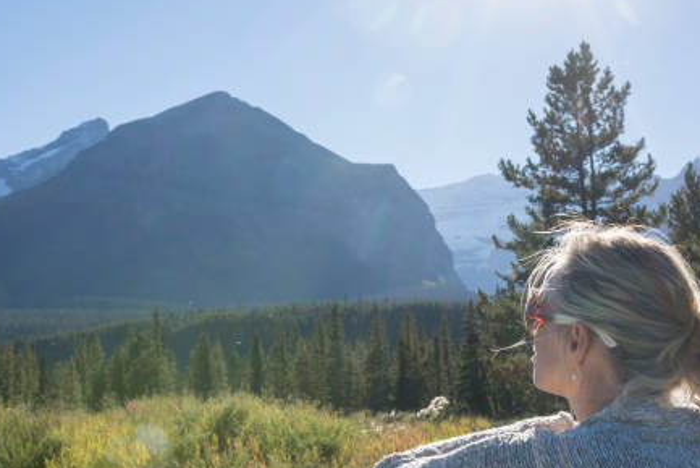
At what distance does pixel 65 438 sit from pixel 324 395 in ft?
184

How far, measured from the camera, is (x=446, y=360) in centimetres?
7405

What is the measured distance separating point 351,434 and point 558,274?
6.58m

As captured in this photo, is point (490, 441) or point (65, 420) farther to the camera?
point (65, 420)

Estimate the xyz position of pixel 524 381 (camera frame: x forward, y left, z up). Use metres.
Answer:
(18.25, -5.38, -4.54)

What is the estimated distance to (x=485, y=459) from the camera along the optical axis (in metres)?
1.60

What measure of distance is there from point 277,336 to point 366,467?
225 feet

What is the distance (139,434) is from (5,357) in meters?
75.2

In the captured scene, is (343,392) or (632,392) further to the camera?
(343,392)

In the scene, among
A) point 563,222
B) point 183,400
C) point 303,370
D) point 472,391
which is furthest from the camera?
point 303,370

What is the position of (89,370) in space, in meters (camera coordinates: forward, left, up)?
(72.13, 33.22, -17.28)

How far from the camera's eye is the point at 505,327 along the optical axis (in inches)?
752

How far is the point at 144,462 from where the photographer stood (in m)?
6.41

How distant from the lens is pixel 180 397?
34.7 feet

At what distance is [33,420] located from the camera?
8.12m

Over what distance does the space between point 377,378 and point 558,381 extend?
70970 millimetres

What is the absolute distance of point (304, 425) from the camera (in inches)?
297

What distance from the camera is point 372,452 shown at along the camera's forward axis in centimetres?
679

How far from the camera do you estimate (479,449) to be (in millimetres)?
1623

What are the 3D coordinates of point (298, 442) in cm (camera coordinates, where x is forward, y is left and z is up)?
(701, 64, -252)

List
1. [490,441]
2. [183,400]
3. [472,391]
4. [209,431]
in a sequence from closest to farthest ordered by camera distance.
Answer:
[490,441]
[209,431]
[183,400]
[472,391]

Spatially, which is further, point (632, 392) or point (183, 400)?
point (183, 400)

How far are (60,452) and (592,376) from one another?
7054mm
